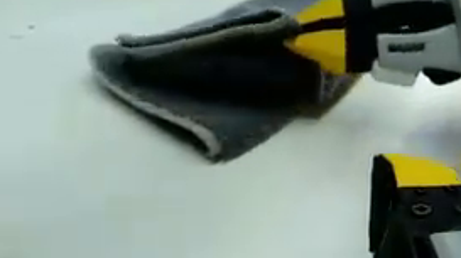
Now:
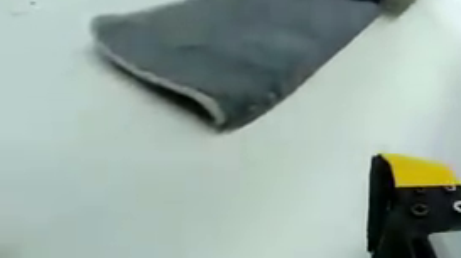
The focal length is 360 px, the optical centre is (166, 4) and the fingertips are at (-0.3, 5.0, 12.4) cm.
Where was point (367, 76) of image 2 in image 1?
[361, 113]
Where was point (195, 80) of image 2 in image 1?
[191, 111]
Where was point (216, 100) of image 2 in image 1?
[212, 131]
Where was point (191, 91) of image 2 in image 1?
[187, 122]
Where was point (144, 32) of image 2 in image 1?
[141, 61]
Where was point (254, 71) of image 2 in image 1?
[249, 105]
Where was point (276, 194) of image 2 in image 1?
[270, 222]
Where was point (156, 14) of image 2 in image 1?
[153, 43]
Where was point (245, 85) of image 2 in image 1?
[241, 118]
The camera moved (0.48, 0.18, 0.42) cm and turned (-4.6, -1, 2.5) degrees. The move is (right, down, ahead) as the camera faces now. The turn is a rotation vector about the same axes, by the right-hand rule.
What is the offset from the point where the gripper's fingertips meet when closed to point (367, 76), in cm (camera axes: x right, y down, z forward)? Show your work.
Same point in image 1: (361, 113)
Lens distortion: too large to triangulate
Depth ~ 23.4 cm
Right of the camera ~ 15.0 cm
Down from the camera ~ 5.4 cm
From the fingertips = (right, down, depth) - fingertips = (15.0, 5.4, 23.4) - (-0.3, 5.0, 12.4) = (15.3, 0.4, 11.0) cm
Between the fingers? no
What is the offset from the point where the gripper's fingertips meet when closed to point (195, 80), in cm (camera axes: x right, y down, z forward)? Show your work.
Same point in image 1: (191, 111)
Lens distortion: small
Corrected for the turn = (191, 111) rotated by (4.6, 1, -2.5) degrees = (201, 79)
Disparity in x = 201 - 195 = 6 px, too small to triangulate
Depth ~ 22.3 cm
Right of the camera = (x - centre x) * depth / focal length = (195 - 166) * 22.3 / 360 = 1.8 cm
Down from the camera = (y - centre y) * depth / focal length = (80 - 4) * 22.3 / 360 = 4.7 cm
From the fingertips = (right, down, depth) - fingertips = (1.8, 4.7, 22.3) - (-0.3, 5.0, 12.4) = (2.1, -0.3, 9.9) cm
Between the fingers? no
